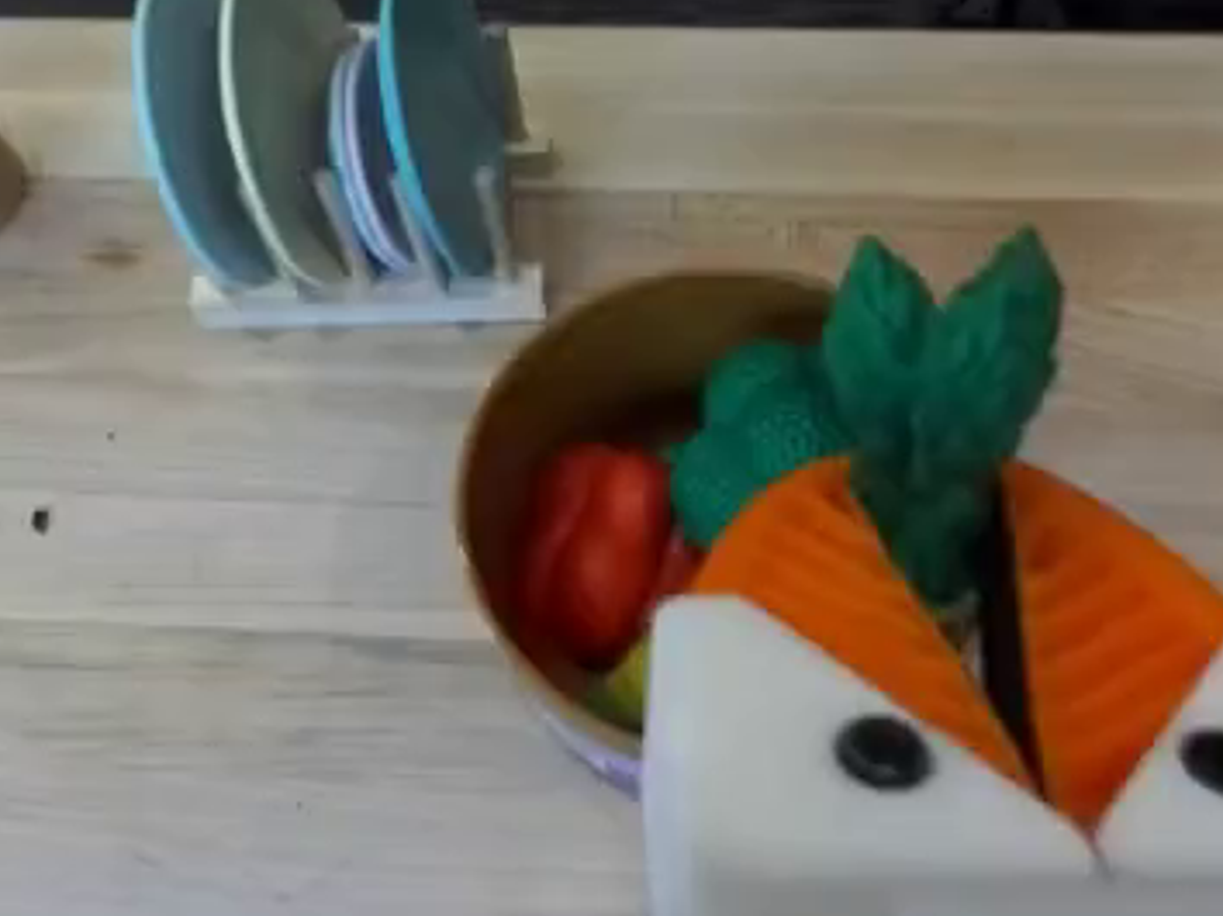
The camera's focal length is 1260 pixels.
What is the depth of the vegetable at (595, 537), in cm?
35.9
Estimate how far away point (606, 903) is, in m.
0.363
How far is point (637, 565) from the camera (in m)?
0.348
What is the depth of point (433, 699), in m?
0.395
